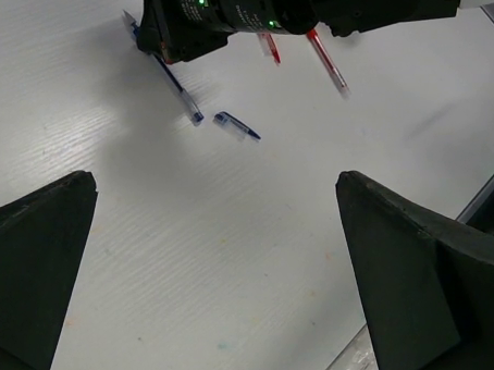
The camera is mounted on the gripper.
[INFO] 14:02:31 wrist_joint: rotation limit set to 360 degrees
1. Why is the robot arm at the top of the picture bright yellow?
The arm at the top isn't bright yellow; it's mostly black.
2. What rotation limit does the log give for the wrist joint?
360 degrees
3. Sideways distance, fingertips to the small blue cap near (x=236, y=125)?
It comes to 1.2 centimeters to the right.
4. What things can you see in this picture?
There are blue and red pens, a blue pen cap, a black robot arm and dark gripper fingers over a pale surface.
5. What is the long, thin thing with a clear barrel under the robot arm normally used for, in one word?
Writing
